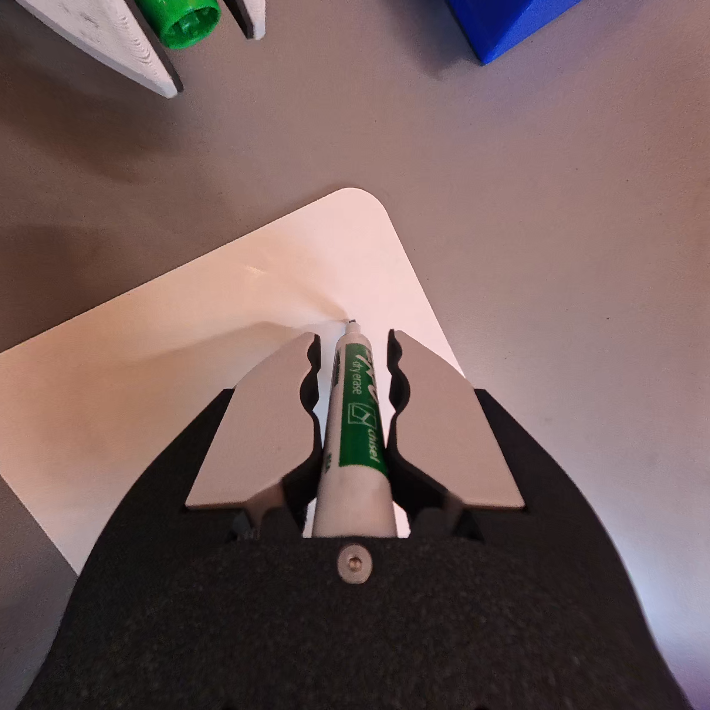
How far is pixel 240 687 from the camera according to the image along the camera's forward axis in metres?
0.038

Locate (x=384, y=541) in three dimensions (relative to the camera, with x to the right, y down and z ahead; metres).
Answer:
(0.005, 0.033, 0.052)

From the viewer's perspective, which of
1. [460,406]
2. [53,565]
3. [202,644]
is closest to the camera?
[202,644]

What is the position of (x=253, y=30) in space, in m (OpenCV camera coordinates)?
(-0.024, -0.077, 0.071)

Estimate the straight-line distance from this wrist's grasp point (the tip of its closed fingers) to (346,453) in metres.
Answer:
0.078

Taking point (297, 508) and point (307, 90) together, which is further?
point (307, 90)

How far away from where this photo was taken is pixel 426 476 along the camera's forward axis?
6.7cm

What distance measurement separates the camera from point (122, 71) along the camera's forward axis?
0.068 meters

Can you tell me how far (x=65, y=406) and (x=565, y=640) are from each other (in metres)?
0.201

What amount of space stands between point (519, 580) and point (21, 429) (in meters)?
0.210

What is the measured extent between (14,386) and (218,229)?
12.2 cm

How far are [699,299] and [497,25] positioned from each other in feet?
0.725

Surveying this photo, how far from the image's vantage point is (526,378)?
0.190 meters

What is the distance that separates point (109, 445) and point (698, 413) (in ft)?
1.241

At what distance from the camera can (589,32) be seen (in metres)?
0.183

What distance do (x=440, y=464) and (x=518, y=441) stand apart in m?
0.023

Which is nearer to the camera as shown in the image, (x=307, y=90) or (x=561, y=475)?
(x=561, y=475)

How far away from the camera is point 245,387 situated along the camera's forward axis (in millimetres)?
94

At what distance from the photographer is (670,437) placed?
0.213 metres

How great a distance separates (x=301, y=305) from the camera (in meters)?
0.163

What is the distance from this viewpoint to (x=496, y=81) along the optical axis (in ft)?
0.575

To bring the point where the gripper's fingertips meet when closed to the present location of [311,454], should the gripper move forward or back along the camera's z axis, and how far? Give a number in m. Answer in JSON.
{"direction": "back", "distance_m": 0.072}

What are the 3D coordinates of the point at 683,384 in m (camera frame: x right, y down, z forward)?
(0.233, 0.021, 0.212)

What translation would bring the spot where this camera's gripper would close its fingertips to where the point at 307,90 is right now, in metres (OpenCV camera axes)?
(-0.025, -0.132, 0.014)

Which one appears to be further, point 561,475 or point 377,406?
point 377,406

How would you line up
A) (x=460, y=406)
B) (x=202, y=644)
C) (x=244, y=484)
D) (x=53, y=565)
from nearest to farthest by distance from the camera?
(x=202, y=644)
(x=244, y=484)
(x=460, y=406)
(x=53, y=565)

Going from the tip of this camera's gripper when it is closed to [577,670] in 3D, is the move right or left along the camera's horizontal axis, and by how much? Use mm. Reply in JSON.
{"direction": "right", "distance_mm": 29}
